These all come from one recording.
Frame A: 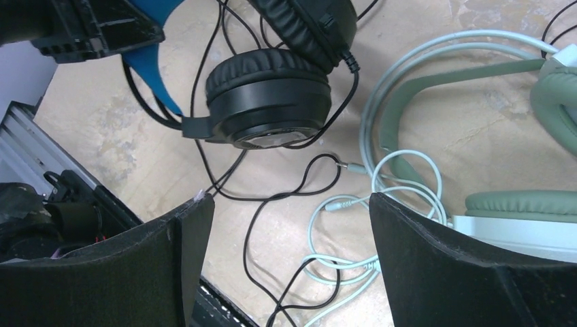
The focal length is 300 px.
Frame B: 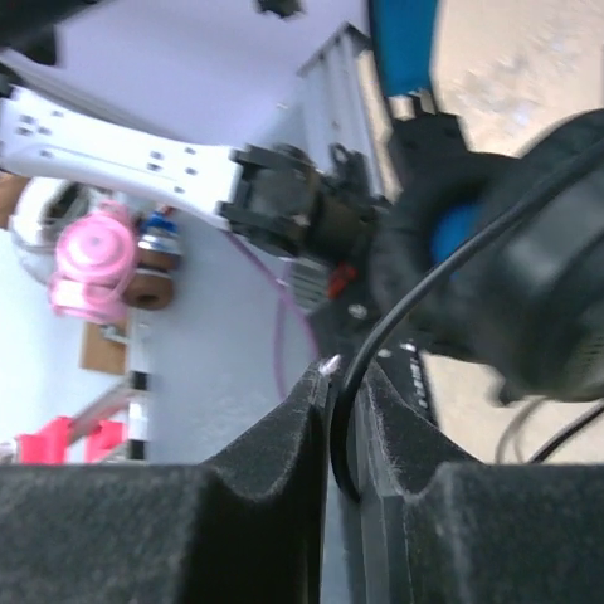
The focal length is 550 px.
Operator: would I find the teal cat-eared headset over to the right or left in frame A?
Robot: right
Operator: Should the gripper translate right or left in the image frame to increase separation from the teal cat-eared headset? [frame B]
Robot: left
